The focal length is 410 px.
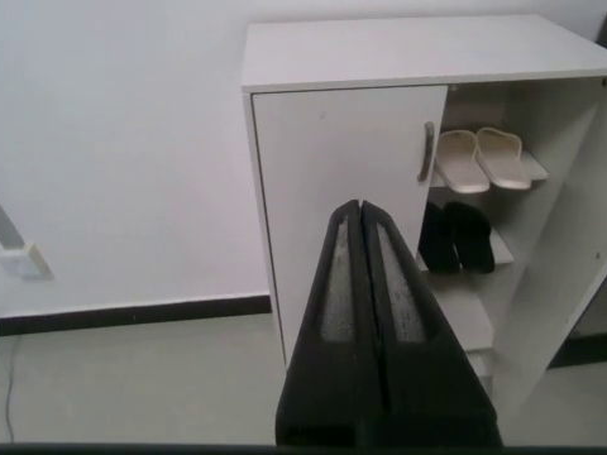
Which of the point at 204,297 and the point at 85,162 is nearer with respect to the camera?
the point at 85,162

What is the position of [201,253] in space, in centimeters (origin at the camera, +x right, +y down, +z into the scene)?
(-25.1, 6.5, 104.9)

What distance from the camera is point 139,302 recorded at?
114.8cm

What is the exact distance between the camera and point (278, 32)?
2.174 feet

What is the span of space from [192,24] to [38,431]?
38.33 inches

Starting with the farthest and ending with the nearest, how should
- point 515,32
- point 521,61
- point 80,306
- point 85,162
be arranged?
1. point 80,306
2. point 85,162
3. point 515,32
4. point 521,61

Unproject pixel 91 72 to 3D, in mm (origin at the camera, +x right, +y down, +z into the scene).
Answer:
(-375, -275, 761)

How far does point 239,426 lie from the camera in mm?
982

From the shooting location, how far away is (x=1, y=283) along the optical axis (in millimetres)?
1067

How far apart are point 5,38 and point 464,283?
1092mm

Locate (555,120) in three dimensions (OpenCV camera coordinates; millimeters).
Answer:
(432, -183, 687)

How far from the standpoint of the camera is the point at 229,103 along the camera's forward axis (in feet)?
2.65

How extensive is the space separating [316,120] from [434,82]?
0.505ft

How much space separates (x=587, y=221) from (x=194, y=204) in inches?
30.21

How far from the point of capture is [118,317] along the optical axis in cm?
116.0

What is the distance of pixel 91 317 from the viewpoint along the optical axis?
115.4 centimetres

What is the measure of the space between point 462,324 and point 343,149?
2.114 ft

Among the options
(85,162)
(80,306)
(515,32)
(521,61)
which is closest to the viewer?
(521,61)

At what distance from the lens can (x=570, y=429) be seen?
0.97m

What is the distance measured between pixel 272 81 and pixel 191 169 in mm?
452

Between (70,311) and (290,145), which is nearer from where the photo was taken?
(290,145)

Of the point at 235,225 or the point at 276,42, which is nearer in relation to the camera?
the point at 276,42

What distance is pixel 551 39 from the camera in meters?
0.61
